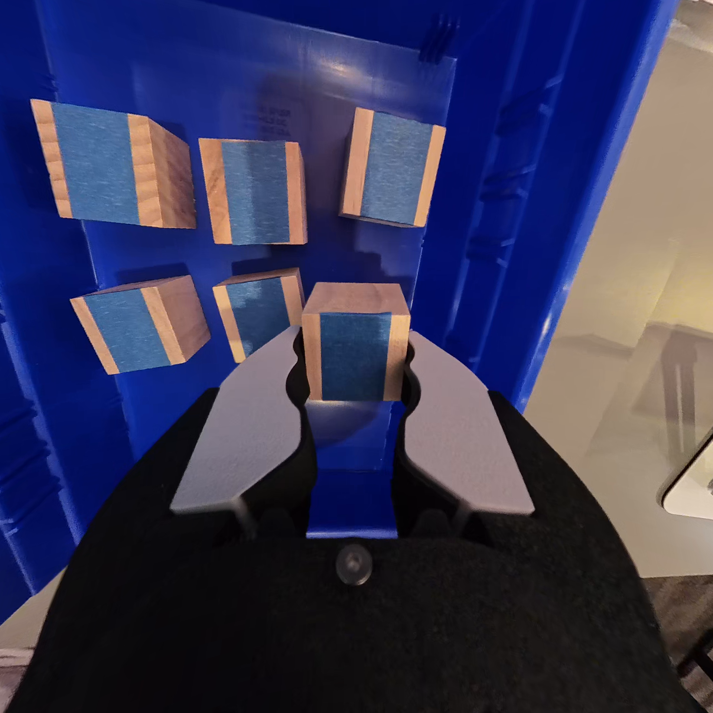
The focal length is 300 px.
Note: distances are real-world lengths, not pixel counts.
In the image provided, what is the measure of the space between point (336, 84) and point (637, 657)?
20.9cm

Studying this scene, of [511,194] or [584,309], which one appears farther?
[584,309]

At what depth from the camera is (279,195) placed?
0.415ft

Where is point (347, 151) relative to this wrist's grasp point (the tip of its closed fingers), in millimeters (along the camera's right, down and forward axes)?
(-4, -86, -2)

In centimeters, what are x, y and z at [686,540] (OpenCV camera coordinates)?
(42.4, 23.7, 38.5)

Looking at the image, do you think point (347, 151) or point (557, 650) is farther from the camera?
point (347, 151)

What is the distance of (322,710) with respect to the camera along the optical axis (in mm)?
36

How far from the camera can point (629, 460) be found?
318mm

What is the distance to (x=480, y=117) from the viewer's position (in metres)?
0.13

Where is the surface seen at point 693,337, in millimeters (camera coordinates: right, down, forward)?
(297, -17, 263)

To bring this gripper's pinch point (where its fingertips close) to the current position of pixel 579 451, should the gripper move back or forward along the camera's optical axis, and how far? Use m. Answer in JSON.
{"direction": "forward", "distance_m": 0.115}

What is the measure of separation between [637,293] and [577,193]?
0.18m

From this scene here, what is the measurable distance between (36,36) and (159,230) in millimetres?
79

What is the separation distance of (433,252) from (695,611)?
3.13 meters

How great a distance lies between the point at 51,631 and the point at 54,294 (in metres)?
0.16

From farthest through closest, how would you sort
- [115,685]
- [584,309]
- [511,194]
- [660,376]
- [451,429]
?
[660,376], [584,309], [511,194], [451,429], [115,685]

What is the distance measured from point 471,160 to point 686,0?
0.468ft

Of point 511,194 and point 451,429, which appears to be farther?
point 511,194

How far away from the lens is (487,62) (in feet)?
0.41

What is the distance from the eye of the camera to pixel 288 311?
0.14 metres

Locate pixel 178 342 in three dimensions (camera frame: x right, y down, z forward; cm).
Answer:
(-8.7, -0.7, 14.6)

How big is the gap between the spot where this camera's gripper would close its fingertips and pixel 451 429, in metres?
0.07

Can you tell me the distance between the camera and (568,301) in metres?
0.20

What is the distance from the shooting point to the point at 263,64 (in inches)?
5.46

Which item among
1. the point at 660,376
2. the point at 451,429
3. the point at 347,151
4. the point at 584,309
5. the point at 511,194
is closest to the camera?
the point at 451,429

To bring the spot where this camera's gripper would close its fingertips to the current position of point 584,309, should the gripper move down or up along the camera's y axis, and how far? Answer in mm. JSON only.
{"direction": "up", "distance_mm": 22}

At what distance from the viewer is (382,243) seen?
174 mm
